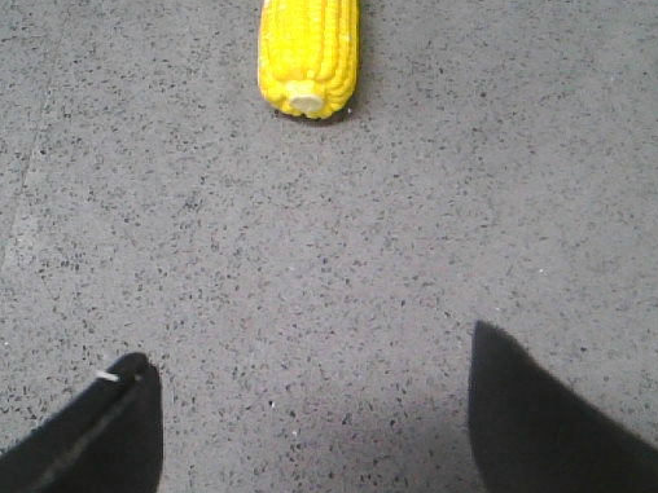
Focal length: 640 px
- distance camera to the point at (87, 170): 31.9 cm
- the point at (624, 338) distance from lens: 29.3 cm
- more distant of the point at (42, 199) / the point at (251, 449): the point at (42, 199)
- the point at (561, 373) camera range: 28.5 cm
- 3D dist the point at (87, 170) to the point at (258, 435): 15.8 cm
